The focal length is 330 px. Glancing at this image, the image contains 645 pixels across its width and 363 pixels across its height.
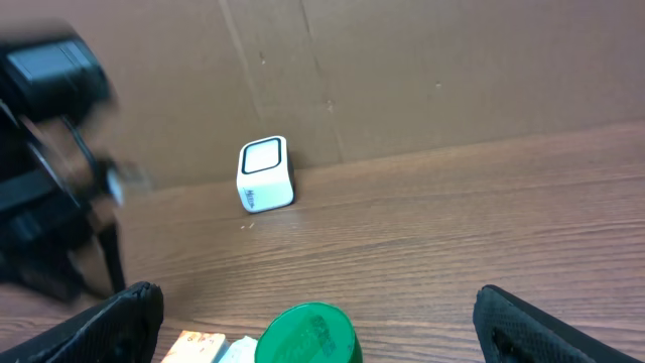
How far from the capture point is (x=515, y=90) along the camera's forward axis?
20.37 inches

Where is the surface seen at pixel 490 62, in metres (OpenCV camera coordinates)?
(0.267, -0.185, 0.507)

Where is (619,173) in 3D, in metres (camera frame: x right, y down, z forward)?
(0.371, -0.008, 0.401)

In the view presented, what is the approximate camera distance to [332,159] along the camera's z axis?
66.1 cm

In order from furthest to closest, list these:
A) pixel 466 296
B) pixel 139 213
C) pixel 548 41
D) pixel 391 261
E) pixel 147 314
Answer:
pixel 139 213, pixel 548 41, pixel 391 261, pixel 466 296, pixel 147 314

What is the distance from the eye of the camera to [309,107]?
61.9 cm

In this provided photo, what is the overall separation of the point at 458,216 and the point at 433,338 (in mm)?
179

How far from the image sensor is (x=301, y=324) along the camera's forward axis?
0.219 metres

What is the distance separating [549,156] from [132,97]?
80.2 cm

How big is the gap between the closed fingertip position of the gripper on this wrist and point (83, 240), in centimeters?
24.1

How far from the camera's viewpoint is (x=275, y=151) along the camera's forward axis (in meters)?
0.574

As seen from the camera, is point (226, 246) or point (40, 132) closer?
point (40, 132)

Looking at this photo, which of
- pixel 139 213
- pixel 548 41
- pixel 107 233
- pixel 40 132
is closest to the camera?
pixel 40 132

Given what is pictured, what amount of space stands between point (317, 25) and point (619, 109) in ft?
1.597

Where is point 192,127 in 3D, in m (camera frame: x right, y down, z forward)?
(-0.276, -0.114, 0.710)

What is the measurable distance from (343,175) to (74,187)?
41.9 centimetres

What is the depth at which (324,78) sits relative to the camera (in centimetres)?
58.6

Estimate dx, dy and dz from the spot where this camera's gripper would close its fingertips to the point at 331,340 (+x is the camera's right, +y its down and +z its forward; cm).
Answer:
(0.7, 6.5, 10.8)

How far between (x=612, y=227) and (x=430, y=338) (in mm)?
228

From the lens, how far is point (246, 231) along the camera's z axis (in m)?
0.517

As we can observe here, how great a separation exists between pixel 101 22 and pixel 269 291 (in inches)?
25.29

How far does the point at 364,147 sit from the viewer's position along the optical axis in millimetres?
630

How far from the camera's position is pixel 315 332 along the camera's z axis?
211 mm

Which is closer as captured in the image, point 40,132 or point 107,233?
point 40,132

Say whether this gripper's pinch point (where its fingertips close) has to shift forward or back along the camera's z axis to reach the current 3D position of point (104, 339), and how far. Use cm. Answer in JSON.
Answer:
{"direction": "back", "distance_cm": 2.4}

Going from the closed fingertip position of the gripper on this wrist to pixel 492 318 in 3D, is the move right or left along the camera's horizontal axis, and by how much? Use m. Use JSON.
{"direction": "right", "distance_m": 0.046}

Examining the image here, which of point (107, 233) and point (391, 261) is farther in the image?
point (391, 261)
